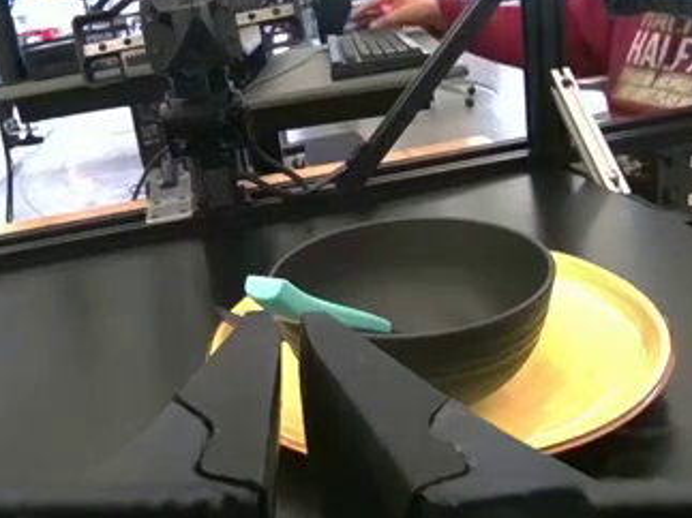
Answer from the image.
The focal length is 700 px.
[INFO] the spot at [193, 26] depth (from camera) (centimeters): 49.8
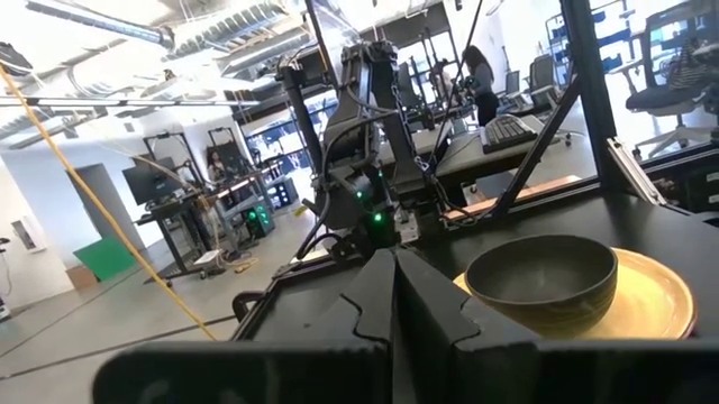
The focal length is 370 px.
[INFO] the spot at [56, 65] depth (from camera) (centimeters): 405.4
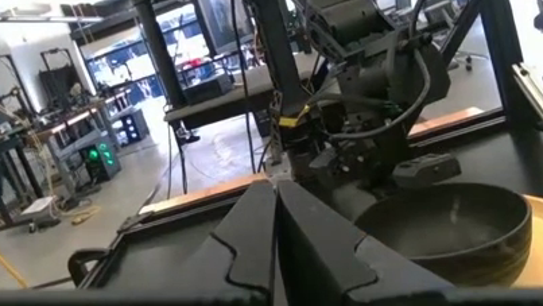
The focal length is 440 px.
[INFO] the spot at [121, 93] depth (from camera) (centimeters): 533.3
